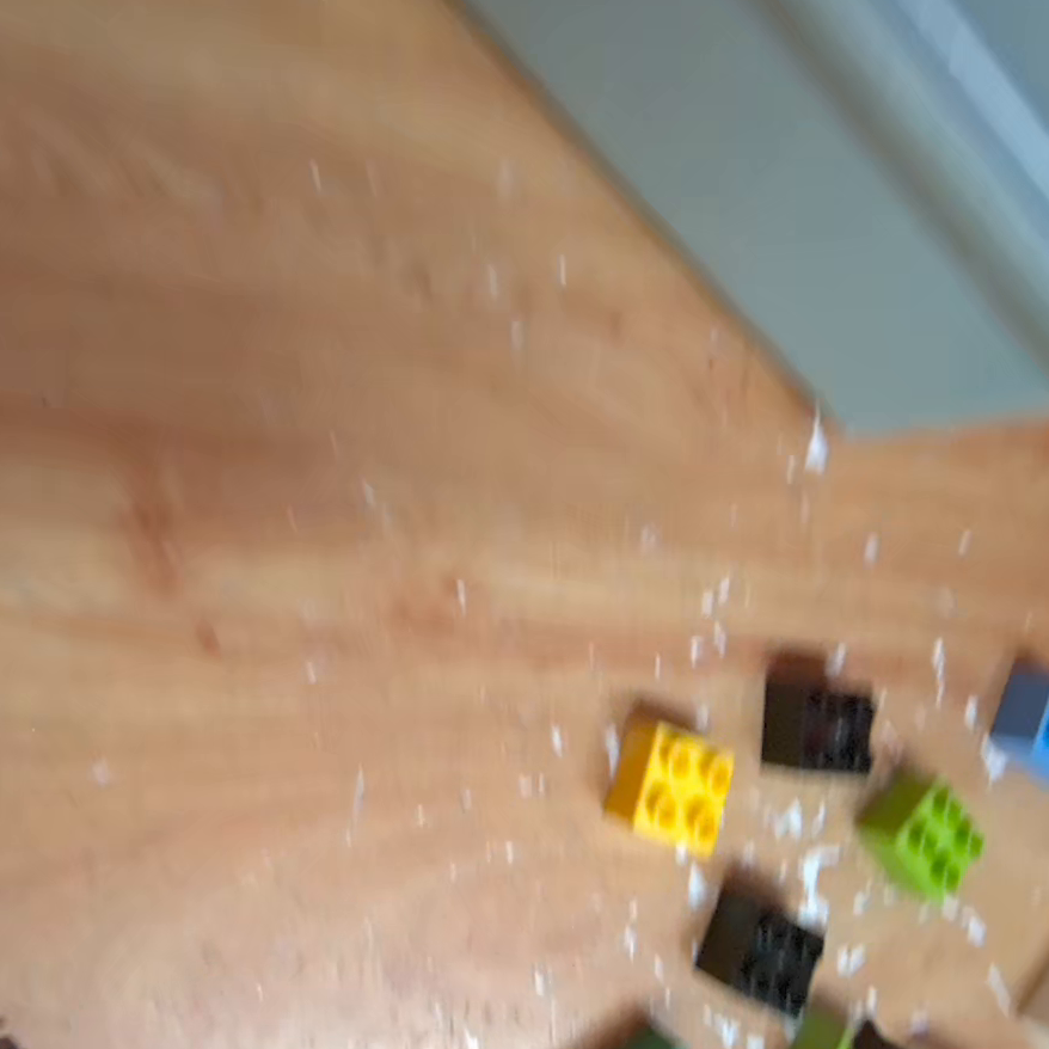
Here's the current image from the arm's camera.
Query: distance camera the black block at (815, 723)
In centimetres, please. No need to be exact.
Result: Approximately 29 centimetres
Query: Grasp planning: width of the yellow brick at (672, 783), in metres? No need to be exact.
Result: Approximately 0.04 metres
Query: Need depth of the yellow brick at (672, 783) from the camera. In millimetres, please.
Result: Approximately 269 millimetres
